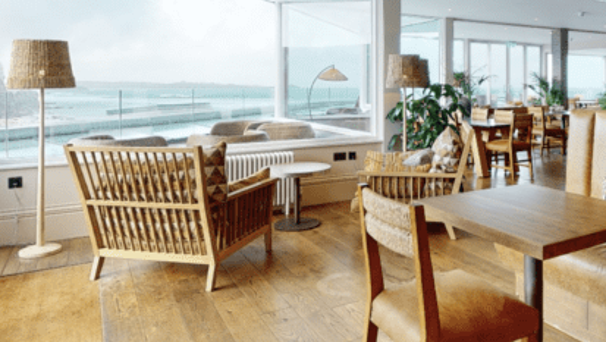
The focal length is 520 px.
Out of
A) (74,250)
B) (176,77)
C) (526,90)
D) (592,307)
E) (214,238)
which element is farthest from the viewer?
(526,90)

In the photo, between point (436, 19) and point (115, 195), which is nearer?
point (115, 195)

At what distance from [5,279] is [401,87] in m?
3.31

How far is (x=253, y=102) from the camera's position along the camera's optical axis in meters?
6.17

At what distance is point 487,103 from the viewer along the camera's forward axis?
12.0m

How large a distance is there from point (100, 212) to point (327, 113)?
3.15m

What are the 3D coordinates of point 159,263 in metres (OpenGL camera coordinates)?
(-0.93, -0.61, -3.98)

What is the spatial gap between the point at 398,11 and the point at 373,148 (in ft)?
5.16

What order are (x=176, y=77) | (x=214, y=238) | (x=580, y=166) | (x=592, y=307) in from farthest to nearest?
(x=176, y=77), (x=214, y=238), (x=580, y=166), (x=592, y=307)

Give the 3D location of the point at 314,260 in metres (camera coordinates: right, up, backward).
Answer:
(0.12, -0.60, -3.76)

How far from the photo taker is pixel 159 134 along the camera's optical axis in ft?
18.5

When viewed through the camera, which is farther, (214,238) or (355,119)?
(355,119)

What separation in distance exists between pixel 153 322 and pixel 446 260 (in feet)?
6.00

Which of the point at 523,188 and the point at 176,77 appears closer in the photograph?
the point at 523,188

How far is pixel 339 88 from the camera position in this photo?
20.1 ft

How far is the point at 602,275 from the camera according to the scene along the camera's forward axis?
6.63 feet

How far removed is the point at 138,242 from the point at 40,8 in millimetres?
2545

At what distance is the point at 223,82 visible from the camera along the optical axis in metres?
5.94

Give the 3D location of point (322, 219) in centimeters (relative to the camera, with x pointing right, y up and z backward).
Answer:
(22, -42, -484)

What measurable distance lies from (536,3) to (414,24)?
2576 mm

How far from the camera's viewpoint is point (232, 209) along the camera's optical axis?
3491 mm

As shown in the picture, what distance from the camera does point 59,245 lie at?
446 cm

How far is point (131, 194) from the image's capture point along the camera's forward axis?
3396 mm
